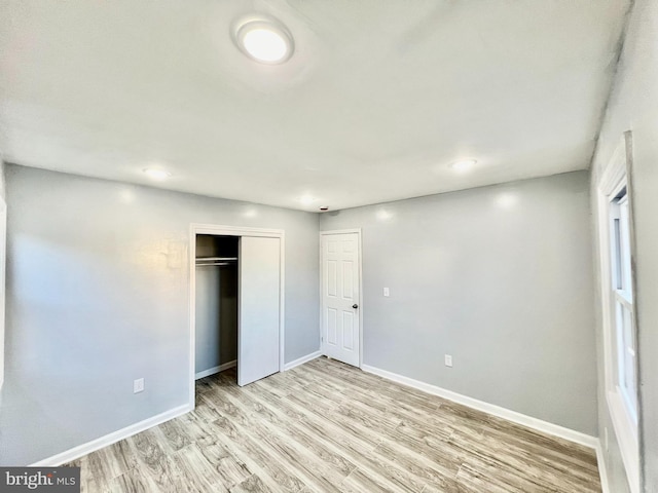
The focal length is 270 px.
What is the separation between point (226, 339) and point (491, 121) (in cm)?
412

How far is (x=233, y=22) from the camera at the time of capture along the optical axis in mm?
794

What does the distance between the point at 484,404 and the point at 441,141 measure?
2730mm

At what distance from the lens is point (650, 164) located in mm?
729

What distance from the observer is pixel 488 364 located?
2.77m

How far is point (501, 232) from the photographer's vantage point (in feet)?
8.87

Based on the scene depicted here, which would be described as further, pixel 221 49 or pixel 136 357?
pixel 136 357

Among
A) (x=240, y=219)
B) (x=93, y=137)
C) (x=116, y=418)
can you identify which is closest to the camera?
(x=93, y=137)

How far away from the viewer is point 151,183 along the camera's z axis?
8.40 ft

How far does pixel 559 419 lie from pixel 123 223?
4.37m

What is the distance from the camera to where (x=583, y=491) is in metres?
1.84

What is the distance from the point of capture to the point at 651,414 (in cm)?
78

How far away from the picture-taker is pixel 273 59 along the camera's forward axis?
935 millimetres

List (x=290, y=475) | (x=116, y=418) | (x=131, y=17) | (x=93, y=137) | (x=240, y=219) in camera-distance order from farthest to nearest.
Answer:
(x=240, y=219), (x=116, y=418), (x=290, y=475), (x=93, y=137), (x=131, y=17)

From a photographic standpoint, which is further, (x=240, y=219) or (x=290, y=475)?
(x=240, y=219)

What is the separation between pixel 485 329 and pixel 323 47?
9.70 ft

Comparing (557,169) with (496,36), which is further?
(557,169)

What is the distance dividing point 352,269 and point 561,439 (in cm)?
273

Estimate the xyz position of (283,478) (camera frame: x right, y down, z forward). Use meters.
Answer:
(-0.34, 1.73, 1.99)

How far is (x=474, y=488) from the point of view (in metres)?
1.87

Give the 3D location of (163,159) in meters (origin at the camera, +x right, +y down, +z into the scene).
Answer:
(-1.21, -0.64, 1.95)

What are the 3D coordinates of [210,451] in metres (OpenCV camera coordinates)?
(-1.01, 1.75, 2.27)

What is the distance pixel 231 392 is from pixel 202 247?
197cm
